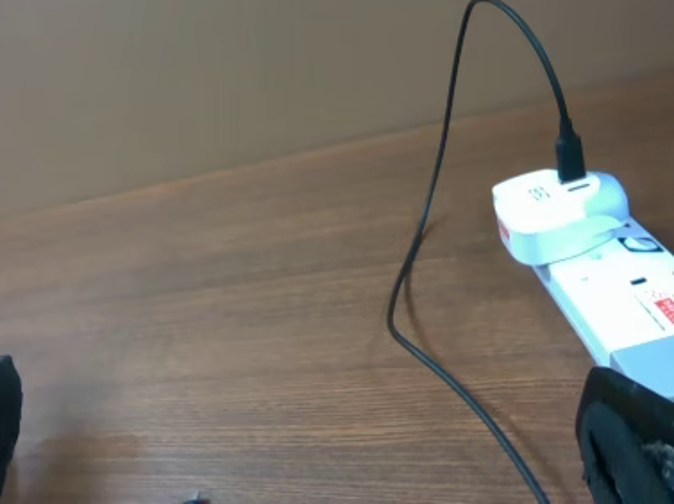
- How far is the white plug seen at <558, 217> from my fingertips? [mm]
= 264
